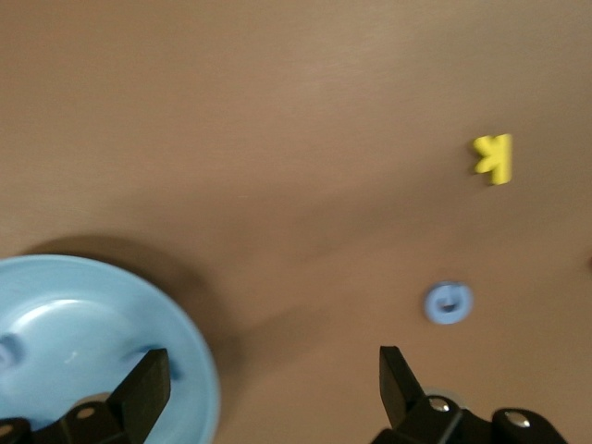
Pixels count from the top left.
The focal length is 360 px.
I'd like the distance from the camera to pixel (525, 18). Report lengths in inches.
~9.1 in

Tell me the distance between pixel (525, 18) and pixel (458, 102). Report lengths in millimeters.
~67 mm

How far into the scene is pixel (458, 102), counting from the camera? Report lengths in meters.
~0.240 m

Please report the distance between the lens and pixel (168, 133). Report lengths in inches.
~9.0 in

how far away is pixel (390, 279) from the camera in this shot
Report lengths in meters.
~0.263 m

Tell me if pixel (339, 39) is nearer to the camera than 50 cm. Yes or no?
yes

